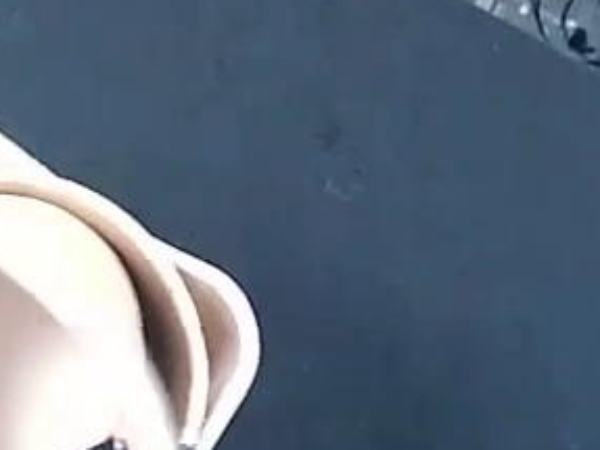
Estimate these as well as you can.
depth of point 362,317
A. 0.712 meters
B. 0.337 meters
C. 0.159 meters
B.
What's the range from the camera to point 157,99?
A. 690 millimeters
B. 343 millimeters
B.
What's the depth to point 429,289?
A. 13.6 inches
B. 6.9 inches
A.
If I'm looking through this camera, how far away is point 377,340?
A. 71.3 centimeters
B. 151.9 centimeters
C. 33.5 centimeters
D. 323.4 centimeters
C.
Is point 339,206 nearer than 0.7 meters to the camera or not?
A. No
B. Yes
B.
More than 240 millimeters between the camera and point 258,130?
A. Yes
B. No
A.
